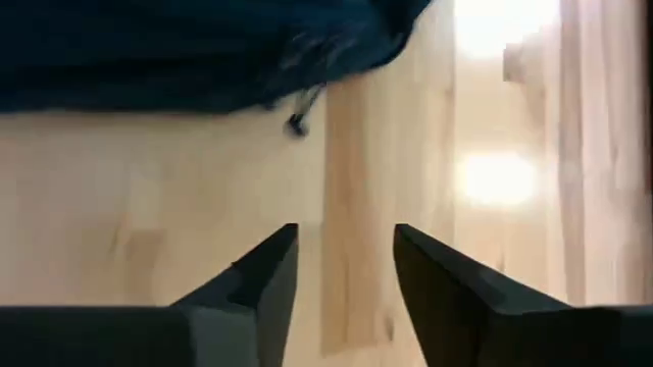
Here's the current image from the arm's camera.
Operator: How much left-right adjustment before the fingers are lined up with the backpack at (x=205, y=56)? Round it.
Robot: Left by 3 inches.
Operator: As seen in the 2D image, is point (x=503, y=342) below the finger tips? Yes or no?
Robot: Yes.
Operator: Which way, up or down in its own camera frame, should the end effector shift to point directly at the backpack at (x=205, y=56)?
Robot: Up.
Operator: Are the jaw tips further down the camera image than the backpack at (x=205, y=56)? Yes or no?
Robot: Yes.
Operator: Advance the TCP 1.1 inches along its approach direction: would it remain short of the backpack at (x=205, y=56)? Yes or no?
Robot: Yes.
